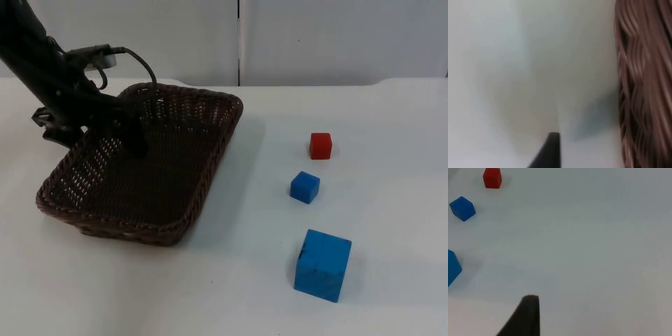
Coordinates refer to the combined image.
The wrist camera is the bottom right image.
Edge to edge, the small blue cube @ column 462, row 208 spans 4 centimetres.
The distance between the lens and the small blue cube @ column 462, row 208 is 52 centimetres.
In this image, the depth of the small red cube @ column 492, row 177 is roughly 57 centimetres.
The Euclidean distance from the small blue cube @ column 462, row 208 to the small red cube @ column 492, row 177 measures 9 centimetres.
